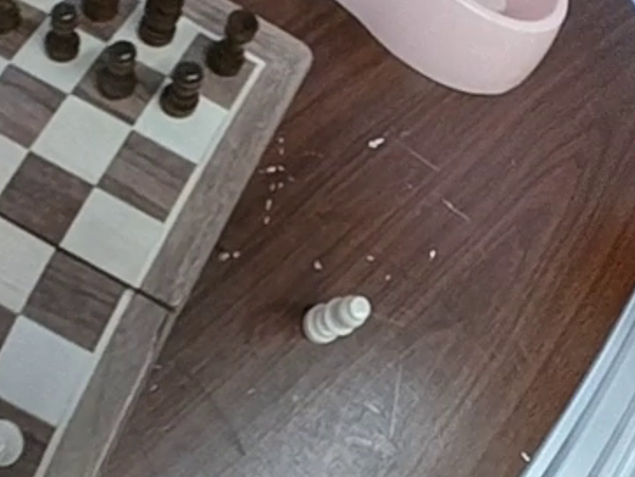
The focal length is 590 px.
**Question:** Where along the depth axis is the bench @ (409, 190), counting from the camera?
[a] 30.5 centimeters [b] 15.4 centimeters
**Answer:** a

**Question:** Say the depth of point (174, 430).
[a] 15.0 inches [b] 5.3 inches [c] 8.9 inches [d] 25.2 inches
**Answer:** c

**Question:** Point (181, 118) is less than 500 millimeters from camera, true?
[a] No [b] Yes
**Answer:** b

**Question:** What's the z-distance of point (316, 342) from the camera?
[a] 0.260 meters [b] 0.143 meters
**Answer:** a

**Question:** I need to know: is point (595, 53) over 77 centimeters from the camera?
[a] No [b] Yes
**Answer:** a

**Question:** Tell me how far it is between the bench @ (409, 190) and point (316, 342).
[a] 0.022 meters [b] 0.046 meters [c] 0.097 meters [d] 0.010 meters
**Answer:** c

